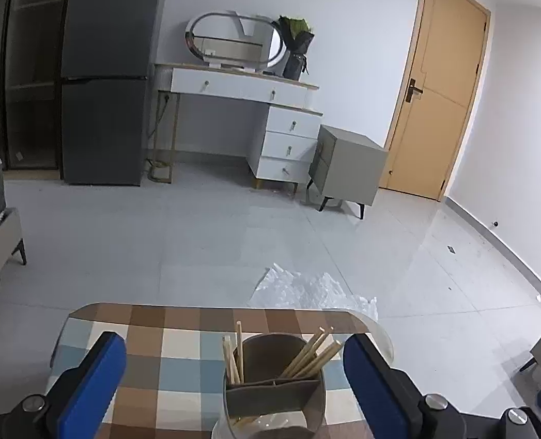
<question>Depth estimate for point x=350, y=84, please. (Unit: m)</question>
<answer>2.259</answer>
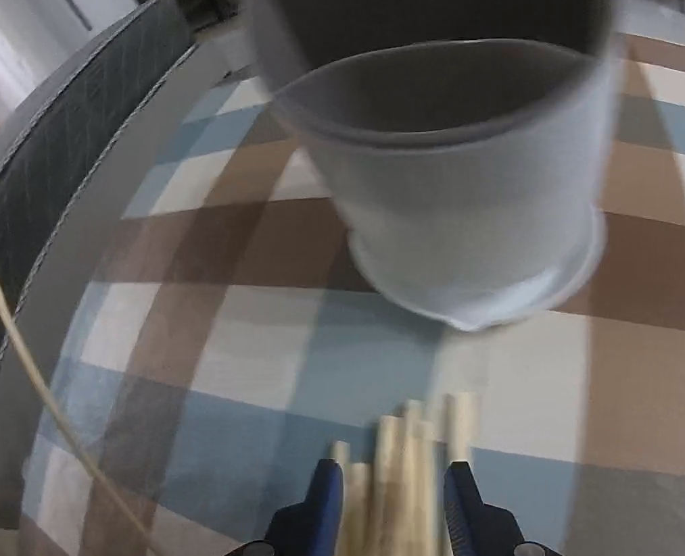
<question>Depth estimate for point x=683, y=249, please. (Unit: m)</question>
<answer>0.157</answer>
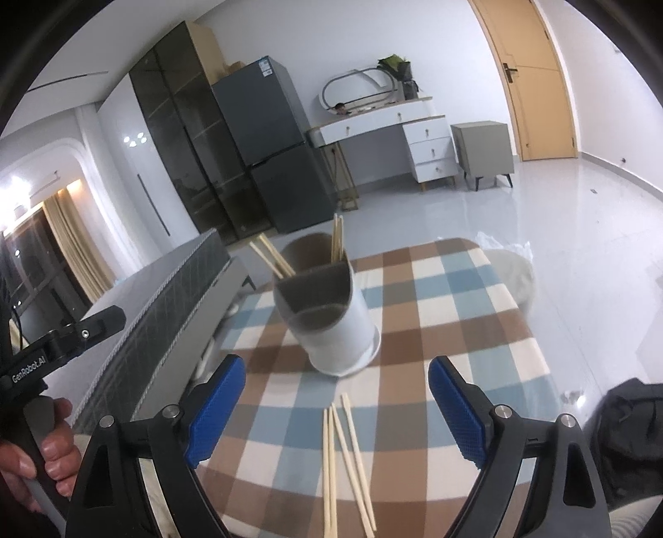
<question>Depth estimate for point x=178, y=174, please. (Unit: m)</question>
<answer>1.835</answer>
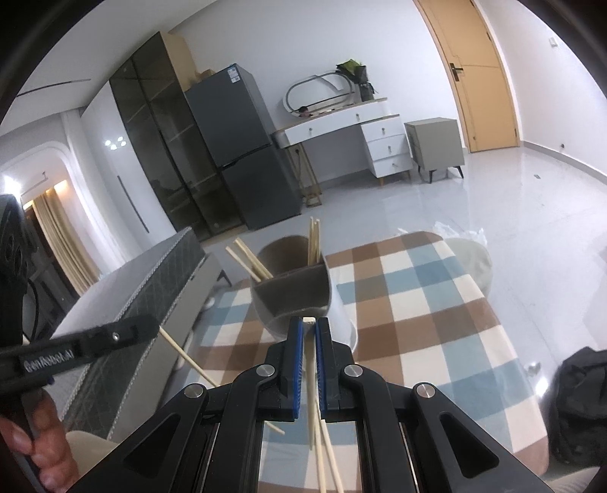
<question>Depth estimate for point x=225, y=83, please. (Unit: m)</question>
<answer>1.308</answer>
